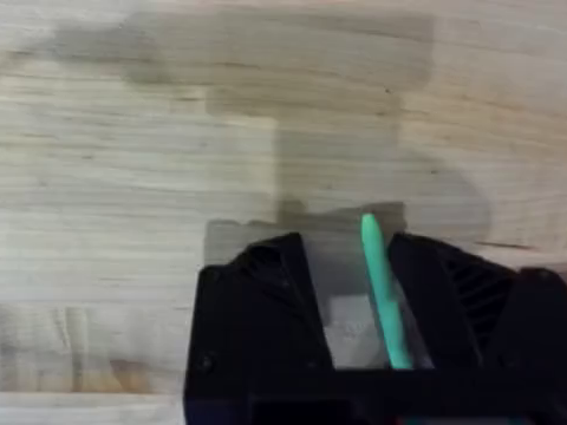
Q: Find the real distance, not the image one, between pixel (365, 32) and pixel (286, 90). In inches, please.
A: They're about 1.7in apart.
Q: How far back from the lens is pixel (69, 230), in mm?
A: 186mm, roughly.
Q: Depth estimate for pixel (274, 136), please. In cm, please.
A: Around 19.5cm.
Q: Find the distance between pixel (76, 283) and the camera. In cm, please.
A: About 19.2cm.
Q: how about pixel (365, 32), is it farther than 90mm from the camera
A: yep
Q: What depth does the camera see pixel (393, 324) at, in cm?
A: Its depth is about 22.3cm.
